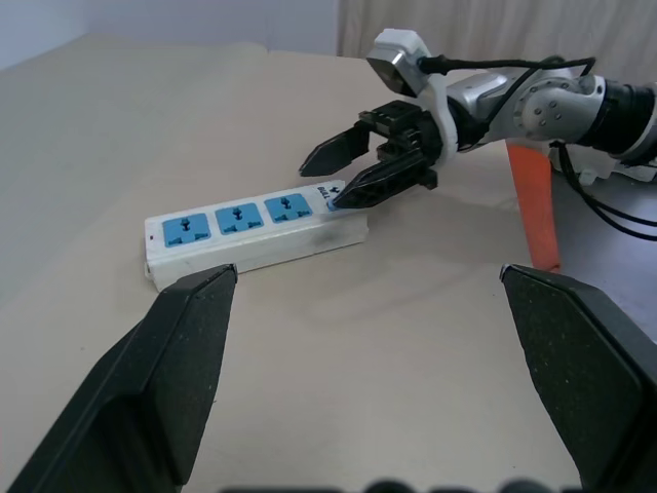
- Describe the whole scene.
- A white power strip with three blue sockets in view lies on a pale table, with a second robot arm's black gripper at its right end. The dark fingers of the camera's own gripper frame the view at the lower left and right. Behind the table are a pale wall and a light curtain-like surface, with an orange strip near the robot arm on the right.
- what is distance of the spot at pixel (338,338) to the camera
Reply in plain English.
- The depth of the spot at pixel (338,338) is 10.9 inches.
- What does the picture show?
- A robot arm's black gripper reaches toward a white power strip with blue sockets on a pale tabletop, seen from between another gripper's dark fingers.
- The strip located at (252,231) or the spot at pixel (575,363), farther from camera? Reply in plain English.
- When the strip located at (252,231) and the spot at pixel (575,363) are compared by camera distance, the farther is the strip located at (252,231).
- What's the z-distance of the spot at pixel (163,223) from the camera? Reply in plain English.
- By my estimate, the spot at pixel (163,223) is 12.5 inches from the camera.
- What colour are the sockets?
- Blue
